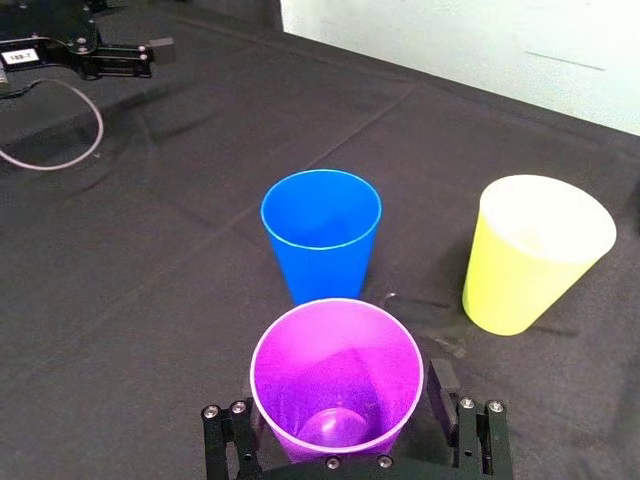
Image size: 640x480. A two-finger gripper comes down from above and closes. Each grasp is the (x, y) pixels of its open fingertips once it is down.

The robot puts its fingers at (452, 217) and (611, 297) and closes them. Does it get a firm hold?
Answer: Yes

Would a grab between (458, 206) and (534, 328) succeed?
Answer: Yes

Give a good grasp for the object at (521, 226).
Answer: [[452, 222], [610, 288]]

